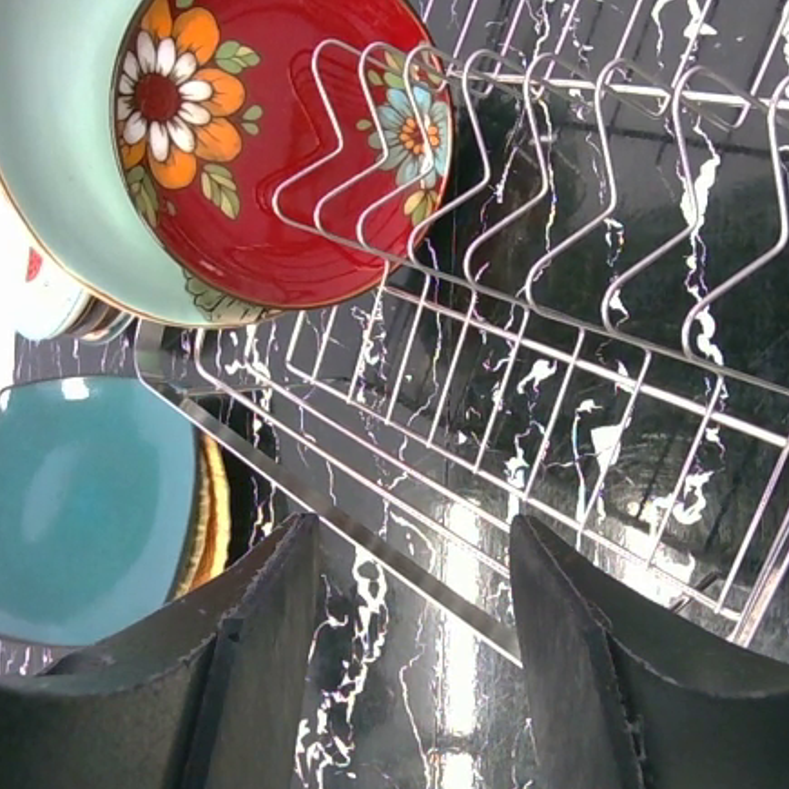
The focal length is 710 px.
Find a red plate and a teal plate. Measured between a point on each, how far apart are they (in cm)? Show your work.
Red plate: pixel (222, 118), depth ≈ 31.6 cm
Teal plate: pixel (84, 483), depth ≈ 48.5 cm
Difference in the image plane ≈ 22.5 cm
Depth difference = 48.5 − 31.6 = 16.9 cm
Total distance = √(difference in the image plane² + depth difference²) = √(22.5² + 16.9²) = 28.1 cm
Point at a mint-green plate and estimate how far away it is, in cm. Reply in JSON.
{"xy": [40, 48], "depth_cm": 27.0}
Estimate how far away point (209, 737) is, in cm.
7.4
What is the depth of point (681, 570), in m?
0.287
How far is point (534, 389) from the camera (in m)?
0.336
